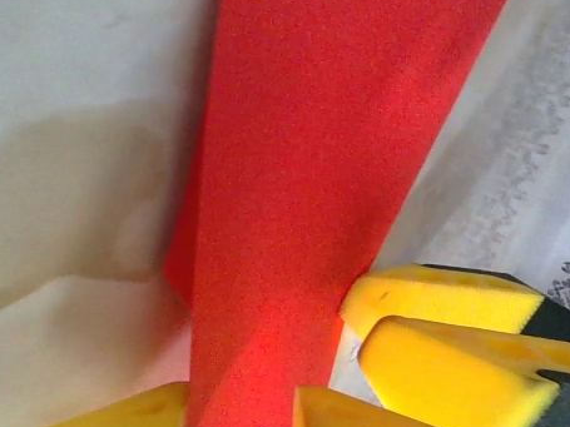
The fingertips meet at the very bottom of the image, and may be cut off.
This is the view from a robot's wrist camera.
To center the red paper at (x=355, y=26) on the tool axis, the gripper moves 2.0 cm to the right and 6.6 cm up.
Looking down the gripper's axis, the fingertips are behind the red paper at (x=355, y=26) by 2.7 cm.
